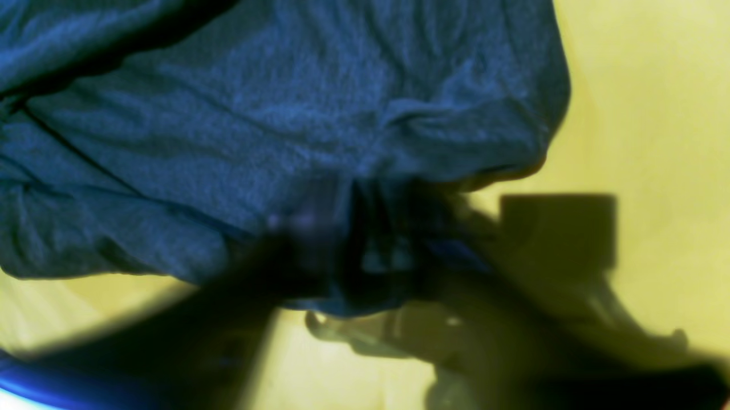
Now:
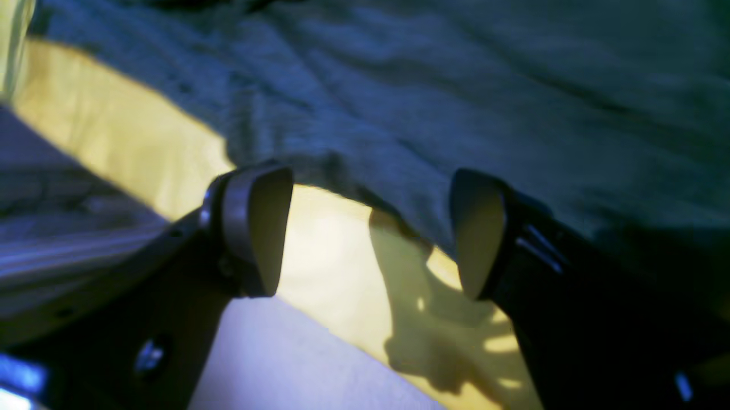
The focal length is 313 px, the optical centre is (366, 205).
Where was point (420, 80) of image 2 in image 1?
[179, 144]
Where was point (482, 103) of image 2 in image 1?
[238, 155]
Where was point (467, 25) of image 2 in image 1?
[208, 91]
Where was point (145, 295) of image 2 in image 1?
on the gripper
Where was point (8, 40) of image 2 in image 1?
out of view
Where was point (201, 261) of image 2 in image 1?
on the gripper
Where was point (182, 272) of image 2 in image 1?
on the gripper
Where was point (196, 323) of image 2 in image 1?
on the gripper
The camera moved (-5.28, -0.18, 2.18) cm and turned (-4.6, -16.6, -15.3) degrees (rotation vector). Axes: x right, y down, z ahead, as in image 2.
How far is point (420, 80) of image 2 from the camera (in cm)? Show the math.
In image 1: (179, 144)
Lens distortion: small
Without the rotation = (179, 144) rotated by (4.6, 16.6, 15.3) degrees = (306, 94)
Parallax in x = 306 - 420 = -114 px
Pixels from centre = 306 - 366 = -60 px
Depth = (focal length * move right - pixels from centre * move ahead) / parallax = (313 * (-5.28) - (-60) * 2.18) / (-114) = (-1652.64 - (-130.8)) / (-114) = -1521.84 / (-114) = 13.3 cm
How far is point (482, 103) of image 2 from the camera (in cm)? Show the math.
In image 1: (238, 155)
Lens distortion: small
Without the rotation = (238, 155) rotated by (4.6, 16.6, 15.3) degrees = (352, 114)
Parallax in x = 352 - 482 = -130 px
Pixels from centre = 352 - 366 = -14 px
Depth = (focal length * move right - pixels from centre * move ahead) / parallax = (313 * (-5.28) - (-14) * 2.18) / (-130) = (-1652.64 - (-30.52)) / (-130) = -1622.12 / (-130) = 12.5 cm
